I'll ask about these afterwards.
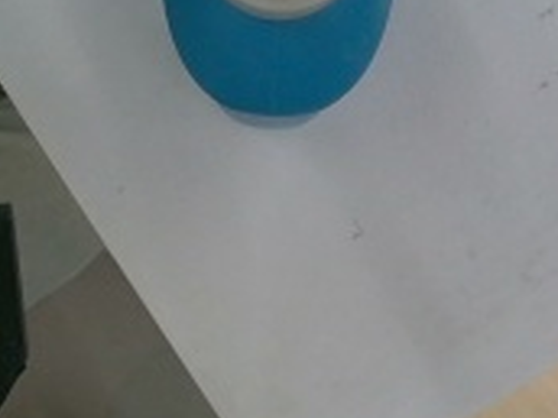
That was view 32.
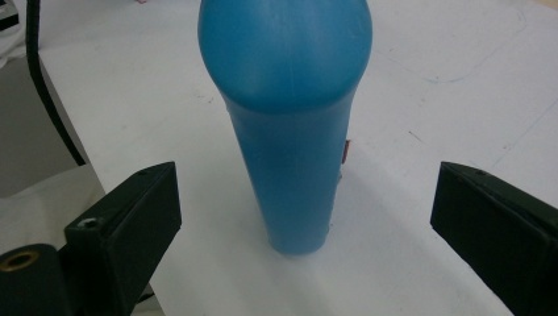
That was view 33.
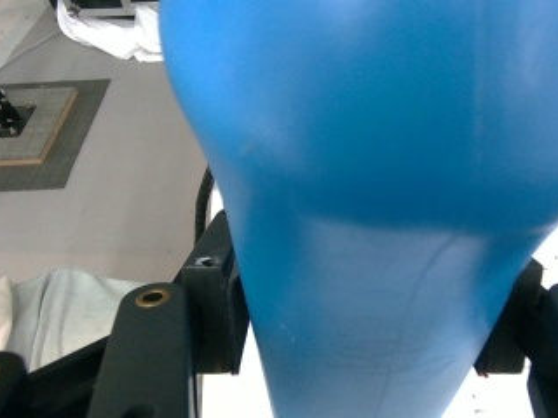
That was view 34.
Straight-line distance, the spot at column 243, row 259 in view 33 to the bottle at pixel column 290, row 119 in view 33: 15.1 cm.
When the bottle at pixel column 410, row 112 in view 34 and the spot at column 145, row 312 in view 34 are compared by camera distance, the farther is the spot at column 145, row 312 in view 34.
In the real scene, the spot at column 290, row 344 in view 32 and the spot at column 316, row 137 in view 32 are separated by 9.5 cm, point to point.
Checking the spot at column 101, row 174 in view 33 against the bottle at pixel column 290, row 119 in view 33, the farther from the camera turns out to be the spot at column 101, row 174 in view 33.
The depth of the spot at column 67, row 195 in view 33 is 39.3 cm.
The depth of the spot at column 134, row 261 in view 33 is 6.9 cm.
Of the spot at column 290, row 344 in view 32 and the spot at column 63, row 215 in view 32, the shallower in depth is the spot at column 290, row 344 in view 32.
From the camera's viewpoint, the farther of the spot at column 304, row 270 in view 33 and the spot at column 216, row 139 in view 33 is the spot at column 216, row 139 in view 33.
